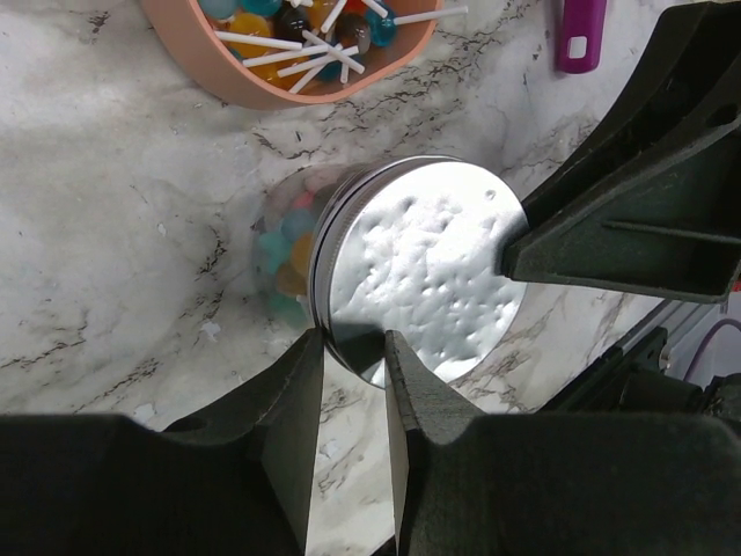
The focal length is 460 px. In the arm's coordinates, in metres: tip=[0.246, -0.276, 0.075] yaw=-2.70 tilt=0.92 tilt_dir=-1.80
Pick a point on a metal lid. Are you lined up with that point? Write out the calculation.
Metal lid: at (415, 234)
Where the gripper would land, going straight down: (353, 341)
Error right in the image ≈ 0.015 m
Error up in the image ≈ 0.035 m
Image right, in the arm's axes = (cos(yaw), sin(yaw)) = (cos(-2.70), sin(-2.70)) = (-0.904, -0.427)
Image up, in the arm's axes = (-sin(yaw), cos(yaw)) = (0.427, -0.904)
Move = error right × image right + error up × image up = 0.015 × (-0.904, -0.427) + 0.035 × (0.427, -0.904) = (0.001, -0.038) m
New position = tip + move = (0.246, -0.276) + (0.001, -0.038) = (0.247, -0.314) m
Distance to move = √(0.001² + (-0.038)²) = 0.038 m
Lined up (within 0.02 m)? 0.038 ≥ 0.02, so no
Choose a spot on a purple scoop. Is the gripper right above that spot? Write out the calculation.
Purple scoop: at (580, 49)
Where the gripper would land, going straight down: (353, 341)
Error right in the image ≈ 0.209 m
Error up in the image ≈ 0.137 m
Image right, in the arm's axes = (cos(yaw), sin(yaw)) = (cos(-2.70), sin(-2.70)) = (-0.904, -0.427)
Image up, in the arm's axes = (-sin(yaw), cos(yaw)) = (0.427, -0.904)
Move = error right × image right + error up × image up = 0.209 × (-0.904, -0.427) + 0.137 × (0.427, -0.904) = (-0.130, -0.213) m
New position = tip + move = (0.246, -0.276) + (-0.130, -0.213) = (0.116, -0.489) m
Distance to move = √((-0.130)² + (-0.213)²) = 0.250 m
Lined up (within 0.02 m)? 0.250 ≥ 0.02, so no
